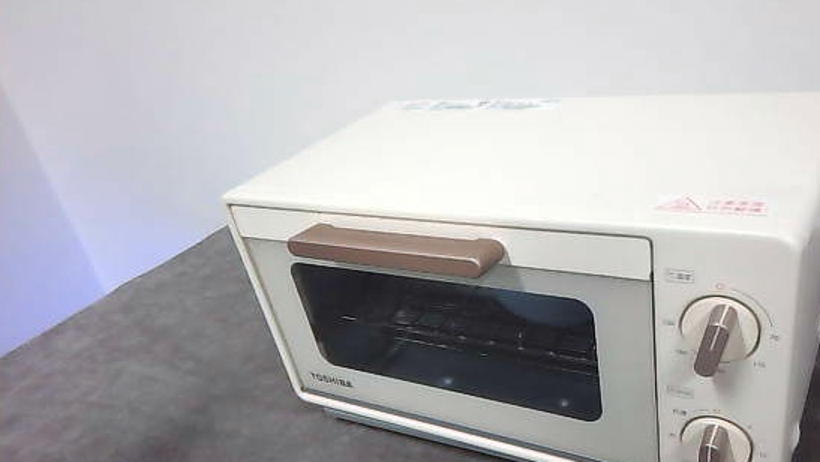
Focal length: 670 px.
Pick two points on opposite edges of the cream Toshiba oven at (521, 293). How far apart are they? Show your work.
Physical size: about 26.8 cm
Opposite edges: (505, 456), (541, 100)
Size in pixels = sqrt((541 - 505)^2 + (456 - 100)^2) = 358 px
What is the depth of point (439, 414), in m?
0.477
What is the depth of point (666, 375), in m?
0.354
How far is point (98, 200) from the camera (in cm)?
124.1
